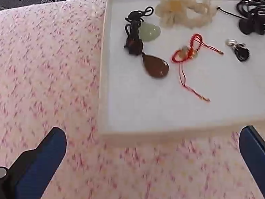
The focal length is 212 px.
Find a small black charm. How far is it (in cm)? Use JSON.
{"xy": [240, 52], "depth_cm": 26.4}
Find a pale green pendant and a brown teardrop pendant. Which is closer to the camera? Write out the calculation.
Pale green pendant: pixel (149, 32), depth ≈ 28.2 cm
Brown teardrop pendant: pixel (155, 65), depth ≈ 24.7 cm
Compare the depths: 24.7 < 28.2
Closer to the camera: brown teardrop pendant
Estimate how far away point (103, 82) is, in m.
0.225
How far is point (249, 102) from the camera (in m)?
0.227
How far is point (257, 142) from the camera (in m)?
0.089
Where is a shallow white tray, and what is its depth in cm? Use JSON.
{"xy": [114, 56], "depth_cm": 26.4}
